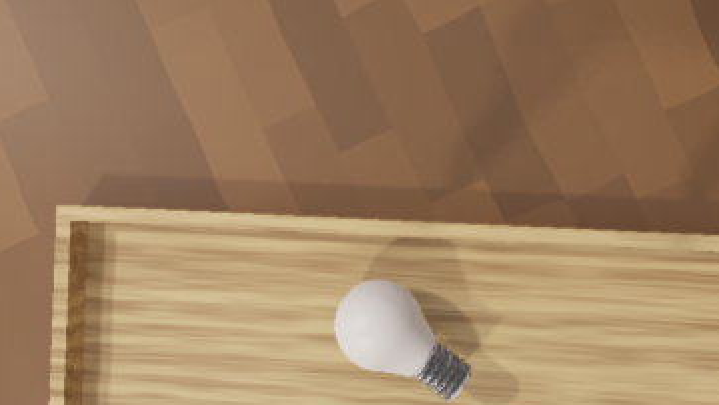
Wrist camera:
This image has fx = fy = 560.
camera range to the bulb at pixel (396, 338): 15.7 cm
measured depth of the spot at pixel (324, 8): 18.9 cm
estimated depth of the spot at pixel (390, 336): 15.7 cm
